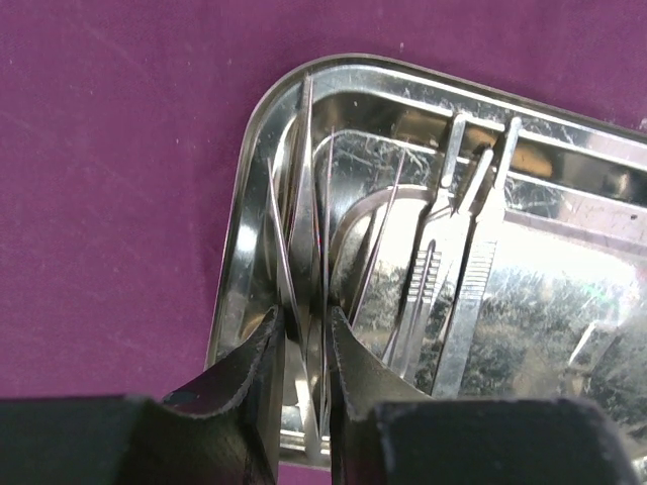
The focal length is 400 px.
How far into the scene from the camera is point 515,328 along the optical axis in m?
0.16

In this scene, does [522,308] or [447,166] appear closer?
[447,166]

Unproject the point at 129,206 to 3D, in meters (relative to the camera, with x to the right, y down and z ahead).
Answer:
(-0.071, -0.014, 0.138)

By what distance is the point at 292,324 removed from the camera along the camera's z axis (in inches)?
5.82

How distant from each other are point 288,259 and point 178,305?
0.170 feet

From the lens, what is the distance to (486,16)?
0.388 feet

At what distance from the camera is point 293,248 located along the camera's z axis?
0.14 m

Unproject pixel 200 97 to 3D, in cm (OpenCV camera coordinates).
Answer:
(-4.1, -4.7, 12.4)

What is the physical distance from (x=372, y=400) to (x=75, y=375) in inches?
6.20

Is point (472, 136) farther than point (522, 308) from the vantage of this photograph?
No

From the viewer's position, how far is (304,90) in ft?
0.39

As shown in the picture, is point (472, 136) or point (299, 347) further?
point (299, 347)

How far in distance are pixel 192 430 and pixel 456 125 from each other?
114 millimetres

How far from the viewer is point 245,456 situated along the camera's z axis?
0.188 feet

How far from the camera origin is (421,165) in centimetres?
13.1

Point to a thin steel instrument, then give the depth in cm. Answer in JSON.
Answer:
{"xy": [305, 202], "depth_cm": 13.2}

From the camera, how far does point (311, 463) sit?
17.2cm

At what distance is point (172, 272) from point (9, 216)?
5.9 centimetres
